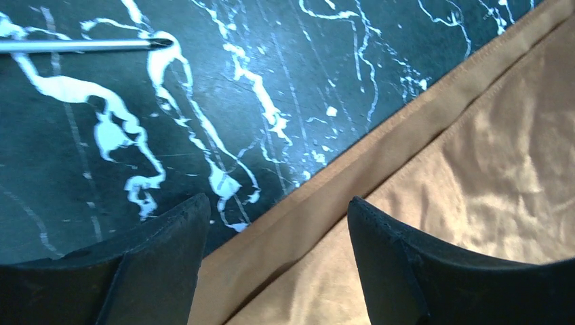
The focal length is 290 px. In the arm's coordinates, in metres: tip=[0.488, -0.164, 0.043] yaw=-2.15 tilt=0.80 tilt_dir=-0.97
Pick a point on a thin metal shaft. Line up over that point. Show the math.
Thin metal shaft: pixel (53, 45)
Spot straight below the gripper: (260, 188)
Offset right in the image: about -0.096 m
Offset up in the image: about 0.072 m
Image right, in the arm's axes = (cos(yaw), sin(yaw)) = (cos(-2.15), sin(-2.15)) = (-0.547, -0.837)
Image up, in the arm's axes = (-sin(yaw), cos(yaw)) = (0.837, -0.547)
Move = offset right * image right + offset up * image up = -0.096 * (-0.547, -0.837) + 0.072 * (0.837, -0.547) = (0.113, 0.041) m
New position = tip + move = (0.488, -0.164) + (0.113, 0.041) = (0.601, -0.123) m
Length of the move = sqrt(0.113^2 + 0.041^2) = 0.120 m
Lined up to begin with (within 0.02 m)? 0.120 >= 0.02, so no
